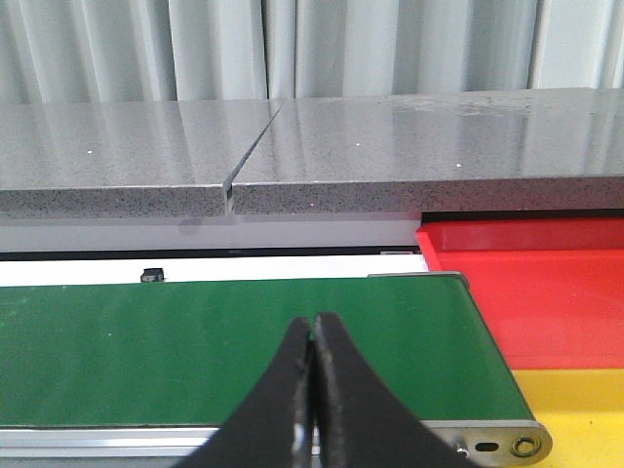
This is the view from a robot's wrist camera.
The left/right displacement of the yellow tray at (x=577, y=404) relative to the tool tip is 183 millimetres right.
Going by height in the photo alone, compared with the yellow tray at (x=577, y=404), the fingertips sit higher.
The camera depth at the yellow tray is 337 millimetres.
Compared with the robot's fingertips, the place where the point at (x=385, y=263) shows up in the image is higher.
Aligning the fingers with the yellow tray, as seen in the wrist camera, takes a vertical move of 166 millimetres down.
